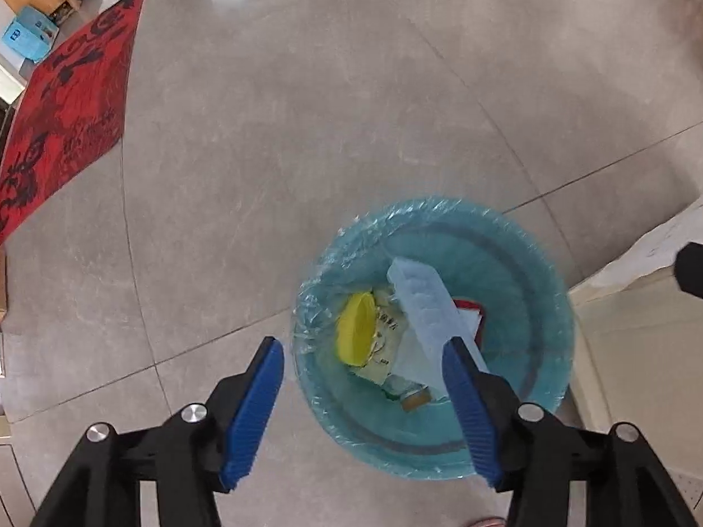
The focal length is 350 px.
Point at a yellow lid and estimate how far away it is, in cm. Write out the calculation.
Pixel: (357, 329)
Edges: (353, 366), (358, 293)
Size in pixels = √((358 − 353)² + (366 − 293)²) = 73 px
Actual size ≈ 8.1 cm
Depth = focal length × actual size / size in pixels = 350 × 8.1 / 73 = 38.8 cm
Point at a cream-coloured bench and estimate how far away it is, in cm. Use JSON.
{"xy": [659, 318], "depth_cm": 29.7}
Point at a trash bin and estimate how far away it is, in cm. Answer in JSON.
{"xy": [535, 274], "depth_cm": 27.8}
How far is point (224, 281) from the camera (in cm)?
54.0
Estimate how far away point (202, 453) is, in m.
0.066
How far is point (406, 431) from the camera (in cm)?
31.3
